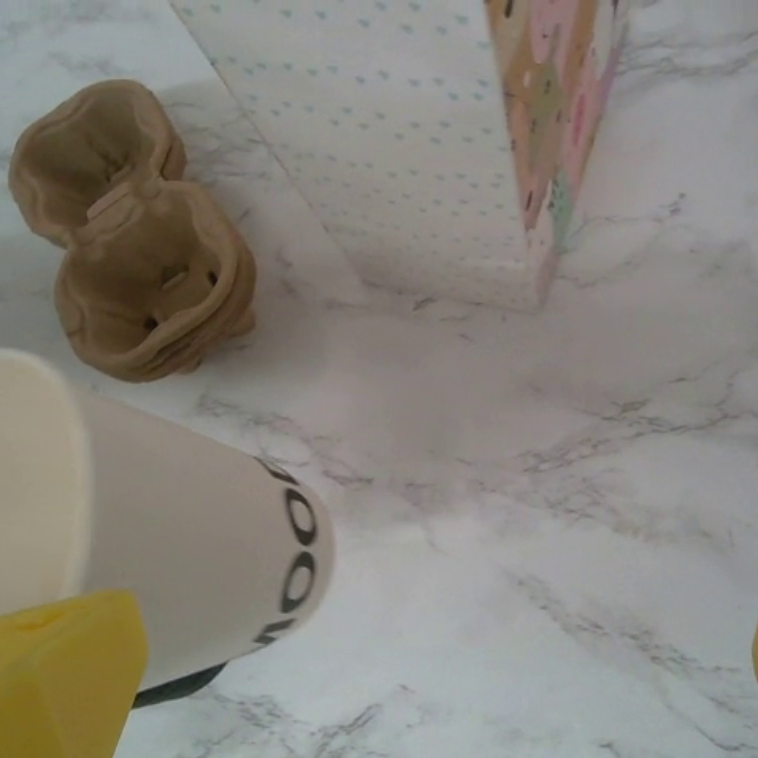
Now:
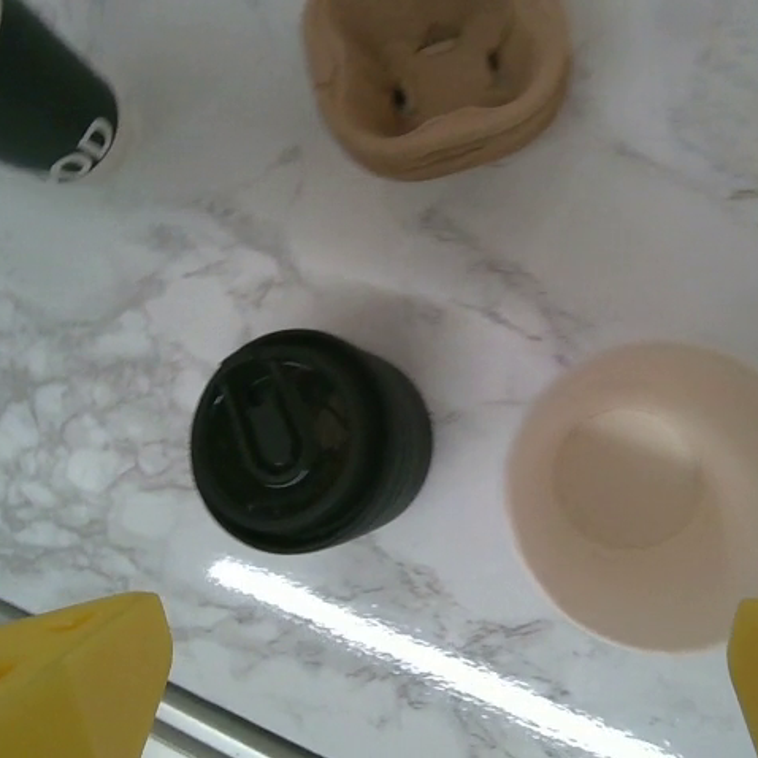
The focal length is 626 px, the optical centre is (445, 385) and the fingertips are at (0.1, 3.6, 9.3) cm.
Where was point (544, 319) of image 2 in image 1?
[306, 446]
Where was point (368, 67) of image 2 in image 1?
[117, 310]
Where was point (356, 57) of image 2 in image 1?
[100, 307]
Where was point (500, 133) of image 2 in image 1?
[205, 321]
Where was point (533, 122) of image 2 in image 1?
[230, 306]
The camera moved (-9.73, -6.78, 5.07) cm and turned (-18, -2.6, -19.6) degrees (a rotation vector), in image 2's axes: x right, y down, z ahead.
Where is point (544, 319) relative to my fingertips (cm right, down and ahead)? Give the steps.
Same point in image 1: (306, 446)
Lens distortion: small
Corrected for the turn = (306, 446) rotated by (18, 2.6, 19.6) degrees = (353, 204)
Disparity in x = 353 − 544 = -191 px
Pixels from centre = 353 − 445 = -92 px
Depth = (focal length × move right − pixels from centre × move ahead) ÷ disparity = (626 × (-9.73) − (-92) × 5.07) ÷ (-191) = (-6090.98 − (-466.44)) ÷ (-191) = -5624.54 ÷ (-191) = 29.4 cm
Right of the camera = (x − centre x) × depth ÷ focal length = (544 − 445) × 29.4 ÷ 626 = 4.6 cm
Down from the camera = (y − centre y) × depth ÷ focal length = (319 − 385) × 29.4 ÷ 626 = -3.1 cm
Offset = (right, down, depth) − fingertips = (4.6, -3.1, 29.4) − (0.1, 3.6, 9.3) = (4.5, -6.7, 20.1) cm
Would the fingertips close on that exact spot? no
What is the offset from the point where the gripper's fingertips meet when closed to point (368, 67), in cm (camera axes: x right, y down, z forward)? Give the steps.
Same point in image 1: (117, 310)
Lens distortion: small
Corrected for the turn = (117, 310) rotated by (18, 2.6, 19.6) degrees = (198, -14)
Disparity in x = 198 − 368 = -170 px
Pixels from centre = 198 − 445 = -247 px
Depth = (focal length × move right − pixels from centre × move ahead) ÷ disparity = (626 × (-9.73) − (-247) × 5.07) ÷ (-170) = (-6090.98 − (-1252.29)) ÷ (-170) = -4838.69 ÷ (-170) = 28.5 cm
Right of the camera = (x − centre x) × depth ÷ focal length = (368 − 445) × 28.5 ÷ 626 = -3.5 cm
Down from the camera = (y − centre y) × depth ÷ focal length = (67 − 385) × 28.5 ÷ 626 = -14.5 cm
Offset = (right, down, depth) − fingertips = (-3.5, -14.5, 28.5) − (0.1, 3.6, 9.3) = (-3.6, -18.1, 19.2) cm
Would the fingertips close on that exact spot? no
